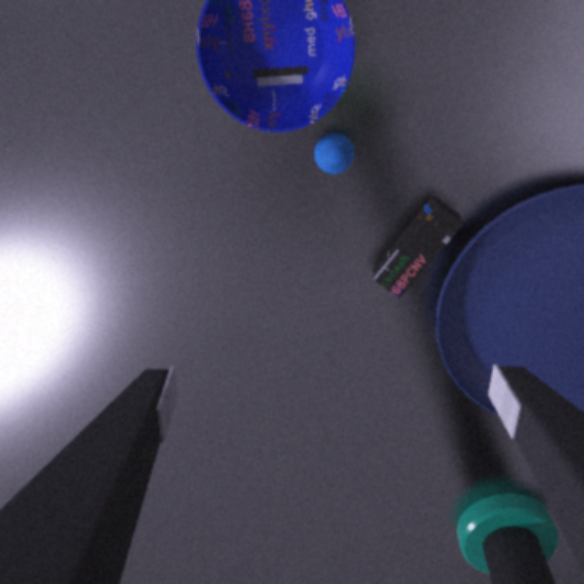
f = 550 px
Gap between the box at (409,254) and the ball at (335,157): 2.5 inches
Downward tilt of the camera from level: 64°
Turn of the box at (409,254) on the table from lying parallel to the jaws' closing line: 56°
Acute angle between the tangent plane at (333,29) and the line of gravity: 45°
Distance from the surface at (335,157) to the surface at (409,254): 3.5 inches
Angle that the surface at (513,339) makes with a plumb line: 90°
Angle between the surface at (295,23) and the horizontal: 0°
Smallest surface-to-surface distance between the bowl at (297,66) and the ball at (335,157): 0.6 inches
